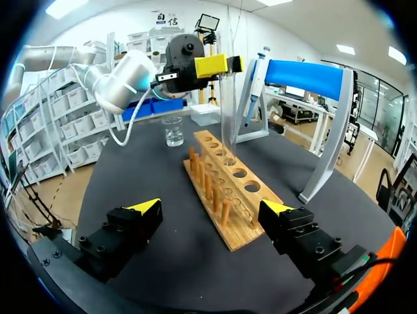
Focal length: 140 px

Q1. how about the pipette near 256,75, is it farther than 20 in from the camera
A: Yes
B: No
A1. B

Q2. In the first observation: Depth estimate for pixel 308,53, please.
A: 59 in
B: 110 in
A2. B

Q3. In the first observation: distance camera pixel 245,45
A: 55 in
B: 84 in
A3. B

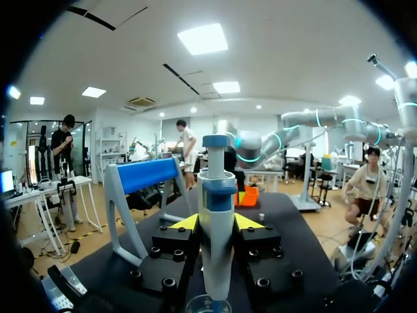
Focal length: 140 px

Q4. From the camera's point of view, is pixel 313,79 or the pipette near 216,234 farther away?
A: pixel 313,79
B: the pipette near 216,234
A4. A

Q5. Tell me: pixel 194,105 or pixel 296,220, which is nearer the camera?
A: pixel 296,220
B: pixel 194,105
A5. A

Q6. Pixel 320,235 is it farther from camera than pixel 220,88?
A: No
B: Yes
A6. A

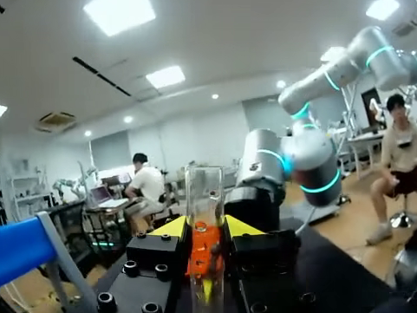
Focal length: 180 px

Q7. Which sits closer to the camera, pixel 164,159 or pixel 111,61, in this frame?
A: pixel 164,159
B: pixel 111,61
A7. B

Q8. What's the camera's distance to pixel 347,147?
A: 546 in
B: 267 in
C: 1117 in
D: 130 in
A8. D

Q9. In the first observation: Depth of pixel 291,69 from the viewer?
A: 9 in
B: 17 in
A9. A

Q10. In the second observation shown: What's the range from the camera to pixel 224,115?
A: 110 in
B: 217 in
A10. B

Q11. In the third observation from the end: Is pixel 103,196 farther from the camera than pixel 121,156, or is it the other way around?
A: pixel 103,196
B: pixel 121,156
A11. B

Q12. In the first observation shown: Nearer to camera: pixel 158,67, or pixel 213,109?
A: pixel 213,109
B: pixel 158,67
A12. A

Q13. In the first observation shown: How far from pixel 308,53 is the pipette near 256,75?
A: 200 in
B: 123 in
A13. A

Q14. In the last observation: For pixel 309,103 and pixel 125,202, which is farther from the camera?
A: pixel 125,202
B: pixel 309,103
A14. A

